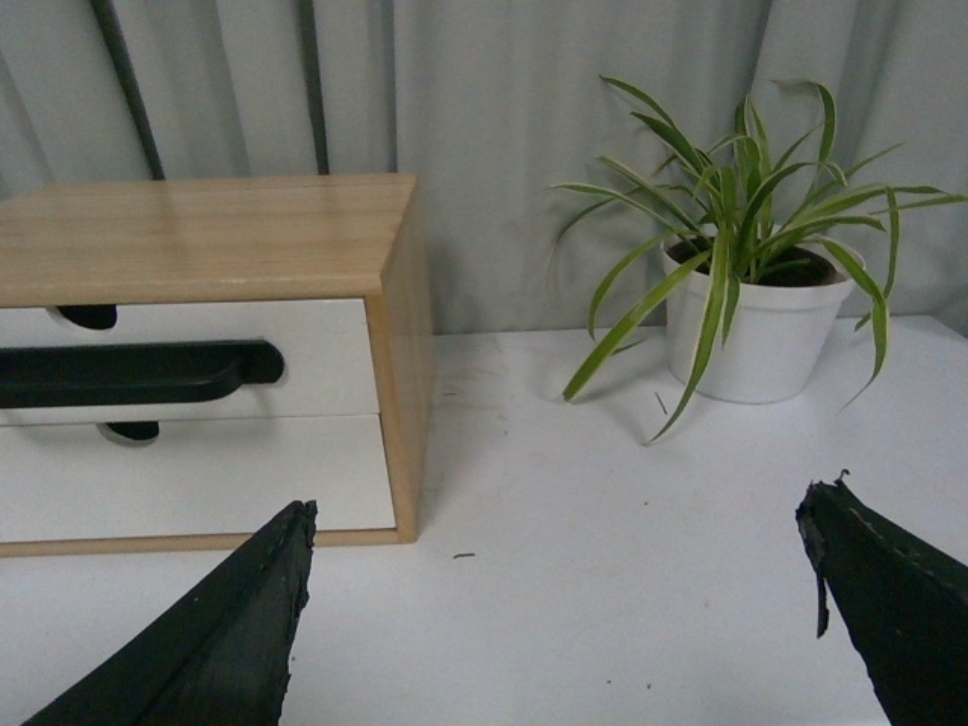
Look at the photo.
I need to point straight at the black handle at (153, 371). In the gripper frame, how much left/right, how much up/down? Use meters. 0.19 to the left and 0.10 down
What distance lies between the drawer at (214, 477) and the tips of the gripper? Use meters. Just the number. 0.36
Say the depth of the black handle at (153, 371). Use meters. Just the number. 0.34
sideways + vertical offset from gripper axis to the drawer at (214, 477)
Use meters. 0.19 to the left and 0.19 down
